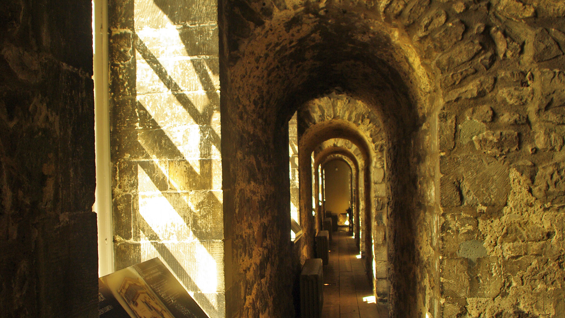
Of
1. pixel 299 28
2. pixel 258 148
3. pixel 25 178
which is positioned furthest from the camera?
pixel 258 148

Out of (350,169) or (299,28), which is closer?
(299,28)

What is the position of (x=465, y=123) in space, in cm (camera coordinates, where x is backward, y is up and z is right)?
(-266, 19, 100)

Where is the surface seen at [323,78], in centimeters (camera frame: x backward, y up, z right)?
(-451, 76, 38)

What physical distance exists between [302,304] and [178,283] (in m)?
3.64

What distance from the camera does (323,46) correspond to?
3529mm

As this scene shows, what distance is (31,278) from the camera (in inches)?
36.0

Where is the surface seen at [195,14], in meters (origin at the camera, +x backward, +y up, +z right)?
(-2.56, 0.79, -0.48)

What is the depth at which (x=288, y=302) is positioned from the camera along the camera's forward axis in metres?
5.09

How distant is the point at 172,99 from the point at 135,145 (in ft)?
1.09

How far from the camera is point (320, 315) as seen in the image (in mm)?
5883

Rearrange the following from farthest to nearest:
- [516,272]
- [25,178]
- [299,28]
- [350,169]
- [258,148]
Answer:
[350,169] → [258,148] → [299,28] → [516,272] → [25,178]

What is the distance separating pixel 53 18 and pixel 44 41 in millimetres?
75

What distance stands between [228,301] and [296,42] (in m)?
1.81

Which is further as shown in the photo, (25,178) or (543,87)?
(543,87)

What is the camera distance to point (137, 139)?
2540 millimetres

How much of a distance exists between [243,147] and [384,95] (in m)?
1.70

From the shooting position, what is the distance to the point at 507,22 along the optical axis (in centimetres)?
264

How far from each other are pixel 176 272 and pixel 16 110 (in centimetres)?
178

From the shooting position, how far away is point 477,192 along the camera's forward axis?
8.67ft

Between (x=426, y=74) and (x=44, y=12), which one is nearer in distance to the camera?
(x=44, y=12)

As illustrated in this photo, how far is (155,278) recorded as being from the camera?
2.14 m

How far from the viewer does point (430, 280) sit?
2967mm
